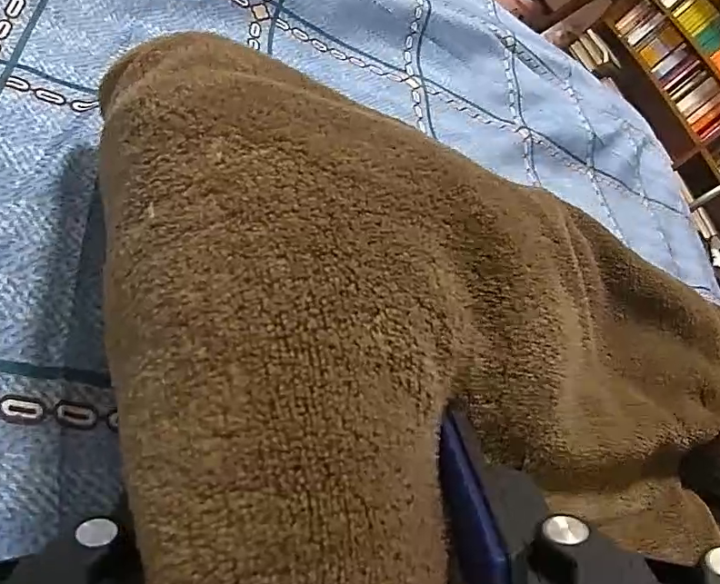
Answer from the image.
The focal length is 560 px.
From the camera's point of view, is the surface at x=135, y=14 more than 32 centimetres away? Nope.
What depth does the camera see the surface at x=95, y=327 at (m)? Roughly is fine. 0.16 metres.
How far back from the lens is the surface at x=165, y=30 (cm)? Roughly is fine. 25 centimetres.
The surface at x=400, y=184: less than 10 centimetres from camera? Nope.
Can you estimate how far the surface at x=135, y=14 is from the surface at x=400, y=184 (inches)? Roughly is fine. 8 inches.
